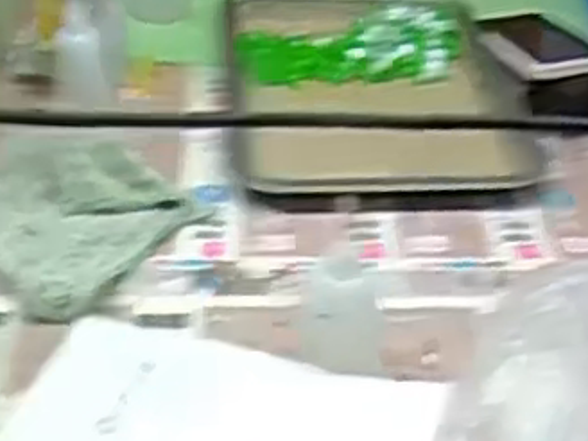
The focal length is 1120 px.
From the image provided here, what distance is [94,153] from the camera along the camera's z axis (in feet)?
2.24

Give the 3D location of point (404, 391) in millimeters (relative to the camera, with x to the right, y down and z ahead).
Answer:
(54, 84, 547)

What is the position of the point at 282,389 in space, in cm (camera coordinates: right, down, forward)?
(-0.6, 8.4, 55.7)

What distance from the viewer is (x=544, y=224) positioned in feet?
2.27

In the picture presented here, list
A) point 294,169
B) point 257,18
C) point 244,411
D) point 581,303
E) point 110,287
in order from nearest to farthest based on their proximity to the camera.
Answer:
point 581,303 < point 244,411 < point 110,287 < point 294,169 < point 257,18

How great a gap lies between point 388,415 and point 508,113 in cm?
31.0

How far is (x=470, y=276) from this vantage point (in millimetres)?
647

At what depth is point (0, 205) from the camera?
0.66m

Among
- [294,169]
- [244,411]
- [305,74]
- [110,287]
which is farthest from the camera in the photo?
[305,74]

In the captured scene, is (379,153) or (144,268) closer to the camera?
(144,268)

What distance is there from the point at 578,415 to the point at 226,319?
0.693 feet

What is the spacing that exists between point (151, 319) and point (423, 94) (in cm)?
30.3

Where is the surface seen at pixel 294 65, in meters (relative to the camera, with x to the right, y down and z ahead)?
(0.001, -0.113, 0.822)

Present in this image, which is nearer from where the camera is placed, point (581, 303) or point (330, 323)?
point (581, 303)

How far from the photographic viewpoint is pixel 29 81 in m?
0.84

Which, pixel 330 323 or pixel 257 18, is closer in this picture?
pixel 330 323

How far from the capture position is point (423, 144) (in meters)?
0.73

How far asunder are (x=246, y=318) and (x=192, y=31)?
368 millimetres

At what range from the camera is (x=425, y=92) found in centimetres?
80.9

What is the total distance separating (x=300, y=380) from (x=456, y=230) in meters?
0.17

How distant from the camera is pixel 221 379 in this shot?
56.5cm

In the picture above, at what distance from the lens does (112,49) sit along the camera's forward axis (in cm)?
79.9

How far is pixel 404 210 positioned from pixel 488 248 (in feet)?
0.21
